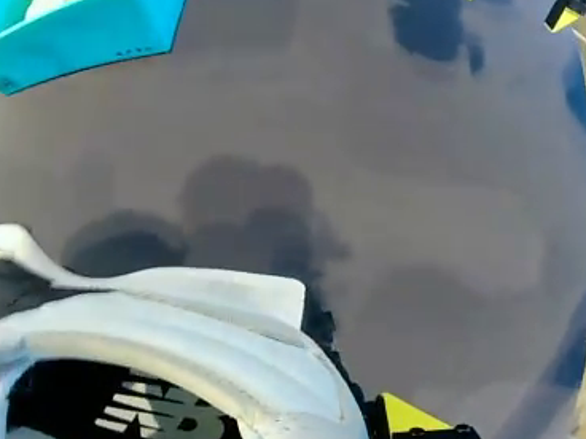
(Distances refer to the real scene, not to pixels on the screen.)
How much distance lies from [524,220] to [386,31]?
31.0 cm

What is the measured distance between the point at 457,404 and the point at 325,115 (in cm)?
39.9

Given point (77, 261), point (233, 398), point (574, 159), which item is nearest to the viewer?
point (233, 398)

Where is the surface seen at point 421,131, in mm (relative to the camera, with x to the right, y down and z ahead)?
(146, -108, 368)

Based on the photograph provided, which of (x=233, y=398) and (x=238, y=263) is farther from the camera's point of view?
(x=238, y=263)

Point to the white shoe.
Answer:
[172,357]

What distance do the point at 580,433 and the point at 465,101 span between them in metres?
2.108

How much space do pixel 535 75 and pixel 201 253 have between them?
1.726 ft

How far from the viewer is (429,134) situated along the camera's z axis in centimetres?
36.9

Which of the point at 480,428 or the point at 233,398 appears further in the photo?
the point at 480,428

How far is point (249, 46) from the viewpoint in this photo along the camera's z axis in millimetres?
367

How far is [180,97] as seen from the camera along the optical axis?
361 mm

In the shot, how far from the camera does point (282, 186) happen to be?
35.9 cm

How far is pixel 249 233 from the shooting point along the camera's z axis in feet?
1.166

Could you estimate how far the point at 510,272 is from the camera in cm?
36.3

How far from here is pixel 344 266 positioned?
0.356 metres

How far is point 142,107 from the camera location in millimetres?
359

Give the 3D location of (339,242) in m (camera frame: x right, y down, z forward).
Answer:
(0.050, 0.025, 0.358)
